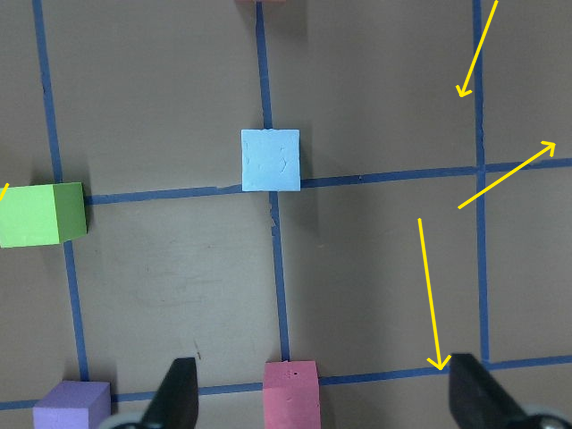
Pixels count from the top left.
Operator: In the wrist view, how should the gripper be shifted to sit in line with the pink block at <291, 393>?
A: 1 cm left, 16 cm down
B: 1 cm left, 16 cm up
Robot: A
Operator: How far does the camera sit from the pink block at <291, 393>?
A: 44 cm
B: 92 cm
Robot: A
